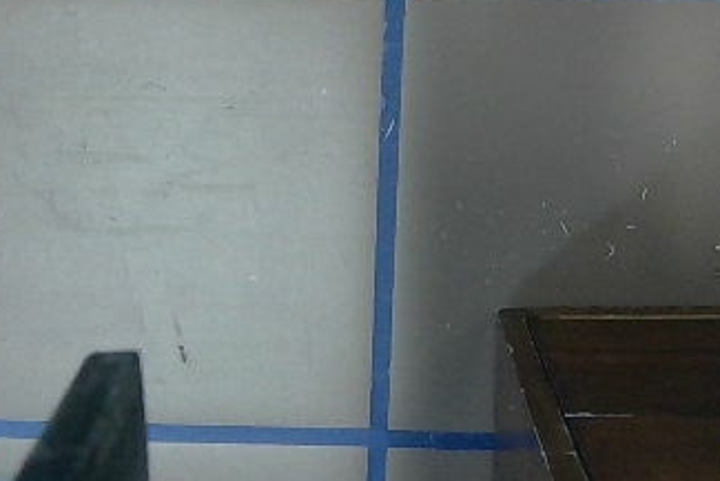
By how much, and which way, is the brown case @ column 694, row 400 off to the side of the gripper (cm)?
The horizontal offset in the image from the tool tip to the brown case @ column 694, row 400 is 11.1 cm right.
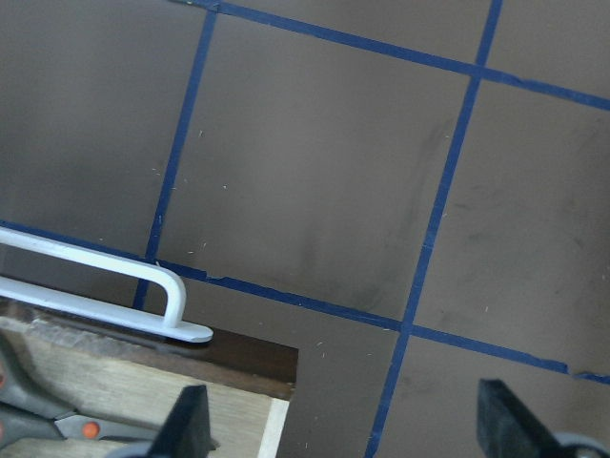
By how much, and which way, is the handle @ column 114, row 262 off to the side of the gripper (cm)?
The horizontal offset in the image from the tool tip to the handle @ column 114, row 262 is 12.3 cm left.
